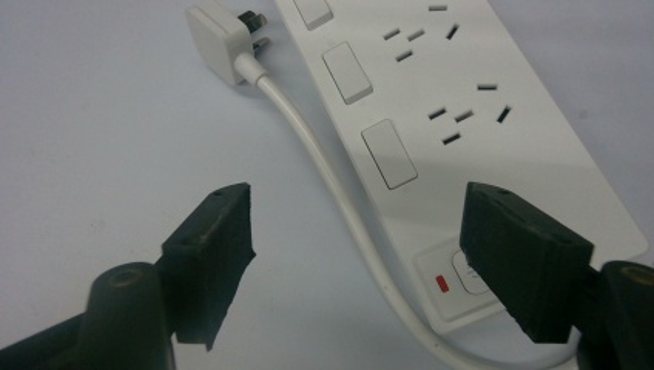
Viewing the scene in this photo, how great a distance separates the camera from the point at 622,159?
148 mm

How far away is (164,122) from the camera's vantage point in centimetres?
20.6

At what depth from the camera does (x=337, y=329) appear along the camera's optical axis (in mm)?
164

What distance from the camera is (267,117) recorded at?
7.49 inches

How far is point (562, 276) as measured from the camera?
0.066 metres

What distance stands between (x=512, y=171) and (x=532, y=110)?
2.7 centimetres

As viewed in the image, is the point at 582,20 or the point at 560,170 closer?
the point at 560,170

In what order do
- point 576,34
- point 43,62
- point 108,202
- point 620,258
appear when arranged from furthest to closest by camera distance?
point 43,62 → point 108,202 → point 576,34 → point 620,258

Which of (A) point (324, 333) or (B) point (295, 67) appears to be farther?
(B) point (295, 67)

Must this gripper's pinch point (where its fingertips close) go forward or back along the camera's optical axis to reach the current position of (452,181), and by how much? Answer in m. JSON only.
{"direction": "forward", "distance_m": 0.026}

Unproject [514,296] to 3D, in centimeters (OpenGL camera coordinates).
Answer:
(4.3, -2.6, -7.6)

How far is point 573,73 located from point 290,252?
16.2cm

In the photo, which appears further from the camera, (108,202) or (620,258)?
(108,202)

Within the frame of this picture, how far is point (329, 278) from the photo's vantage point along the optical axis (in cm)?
16.9

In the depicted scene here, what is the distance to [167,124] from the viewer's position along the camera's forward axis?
0.672 ft

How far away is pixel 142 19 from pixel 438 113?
20.4 cm

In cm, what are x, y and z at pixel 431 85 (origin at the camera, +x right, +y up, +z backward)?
(4.6, 4.4, -14.7)

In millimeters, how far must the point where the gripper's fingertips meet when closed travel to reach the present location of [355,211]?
47

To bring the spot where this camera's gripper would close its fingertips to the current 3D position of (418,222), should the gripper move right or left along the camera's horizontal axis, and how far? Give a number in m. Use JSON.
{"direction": "right", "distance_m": 0.030}

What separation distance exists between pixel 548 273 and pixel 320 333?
12.3 cm

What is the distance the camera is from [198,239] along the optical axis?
6.8 centimetres

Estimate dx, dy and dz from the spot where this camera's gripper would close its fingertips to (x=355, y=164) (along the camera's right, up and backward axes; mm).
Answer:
(4, 16, -38)

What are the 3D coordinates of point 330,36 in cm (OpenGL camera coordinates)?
(0.2, 7.2, -16.1)

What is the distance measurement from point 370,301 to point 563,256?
0.109 meters

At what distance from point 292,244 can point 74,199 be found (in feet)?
0.488

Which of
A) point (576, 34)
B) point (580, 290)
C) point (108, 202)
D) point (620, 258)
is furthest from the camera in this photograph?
point (108, 202)

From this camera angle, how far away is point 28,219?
218 millimetres
